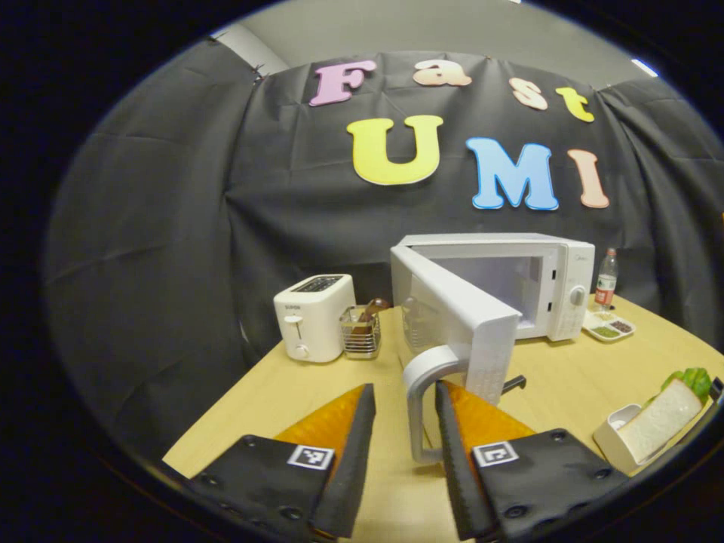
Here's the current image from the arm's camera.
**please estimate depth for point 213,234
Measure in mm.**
Roughly 752mm from the viewpoint.

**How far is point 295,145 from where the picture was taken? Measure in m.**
Estimated at 0.789m.

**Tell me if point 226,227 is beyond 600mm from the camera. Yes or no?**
Yes.

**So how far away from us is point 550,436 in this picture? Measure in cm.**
About 4.9cm from the camera.

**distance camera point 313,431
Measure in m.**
It's about 0.098m away.

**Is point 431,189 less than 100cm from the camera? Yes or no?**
Yes.

